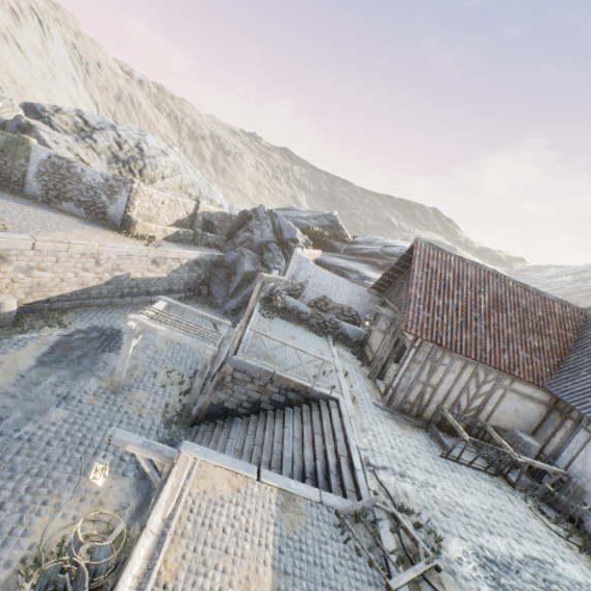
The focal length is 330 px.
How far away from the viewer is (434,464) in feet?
32.6

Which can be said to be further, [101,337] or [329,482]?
[101,337]

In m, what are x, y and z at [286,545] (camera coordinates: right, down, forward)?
(-0.16, 4.28, 5.56)

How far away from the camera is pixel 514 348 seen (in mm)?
12211

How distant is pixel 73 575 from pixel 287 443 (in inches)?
219

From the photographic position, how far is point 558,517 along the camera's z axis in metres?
9.79

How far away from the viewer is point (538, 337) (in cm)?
1283

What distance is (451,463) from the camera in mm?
10402

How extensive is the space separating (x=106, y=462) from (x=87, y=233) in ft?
47.8

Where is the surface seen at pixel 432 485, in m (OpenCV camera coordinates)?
(3.63, 5.08, 8.91)

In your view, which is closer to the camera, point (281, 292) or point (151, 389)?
point (281, 292)

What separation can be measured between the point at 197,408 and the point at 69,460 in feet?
14.4

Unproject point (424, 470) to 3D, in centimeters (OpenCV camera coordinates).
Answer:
(359, 495, 940)

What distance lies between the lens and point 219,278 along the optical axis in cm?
2475

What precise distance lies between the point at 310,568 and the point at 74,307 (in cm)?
1615

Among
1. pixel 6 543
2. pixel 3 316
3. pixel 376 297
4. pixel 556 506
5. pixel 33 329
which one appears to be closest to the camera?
pixel 6 543

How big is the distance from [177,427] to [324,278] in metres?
10.1

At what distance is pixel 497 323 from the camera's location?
12.6 m

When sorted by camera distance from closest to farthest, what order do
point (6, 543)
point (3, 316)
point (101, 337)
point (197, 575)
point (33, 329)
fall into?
point (197, 575)
point (6, 543)
point (3, 316)
point (33, 329)
point (101, 337)

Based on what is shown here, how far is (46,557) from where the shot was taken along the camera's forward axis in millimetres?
6407

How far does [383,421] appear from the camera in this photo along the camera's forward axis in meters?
11.1

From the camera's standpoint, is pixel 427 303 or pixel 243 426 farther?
pixel 427 303

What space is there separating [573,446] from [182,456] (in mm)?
12247
